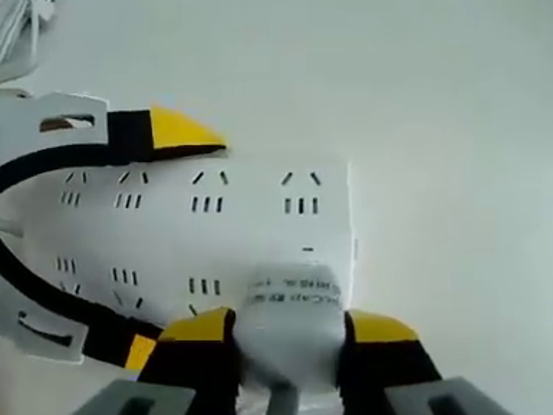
Question: Verify: the spot at (46, 38) has smaller depth from the camera than the spot at (144, 250).
A) Yes B) No
Answer: B)

Question: Verify: the spot at (458, 125) has smaller depth from the camera than the spot at (117, 118).
A) Yes B) No
Answer: B)

Question: Looking at this photo, what's the depth of the spot at (140, 167)?
A) 356 mm B) 165 mm
Answer: B)

Question: So how far away from us is the spot at (164, 152) in this picture?
A) 260 mm B) 154 mm
Answer: B)

